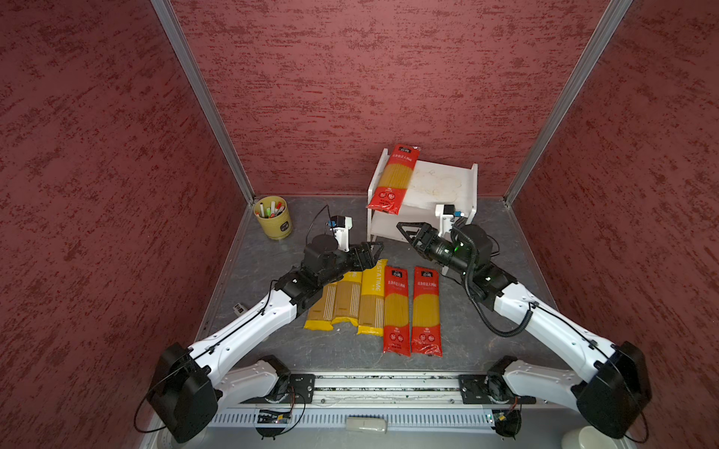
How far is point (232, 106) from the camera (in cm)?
93.8
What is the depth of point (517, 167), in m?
1.137
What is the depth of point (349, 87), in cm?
87.6
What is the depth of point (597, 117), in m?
0.803
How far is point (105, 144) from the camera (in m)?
0.578
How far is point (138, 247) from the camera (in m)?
0.662
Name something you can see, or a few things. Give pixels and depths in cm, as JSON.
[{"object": "white cable duct", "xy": [290, 421], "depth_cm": 71.1}, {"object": "yellow pen holder cup", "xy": [272, 211], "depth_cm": 102.7}]
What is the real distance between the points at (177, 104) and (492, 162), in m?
1.126
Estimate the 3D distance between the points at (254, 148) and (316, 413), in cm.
93.1
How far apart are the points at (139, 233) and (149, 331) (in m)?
0.259
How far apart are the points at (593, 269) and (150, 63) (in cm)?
135.6
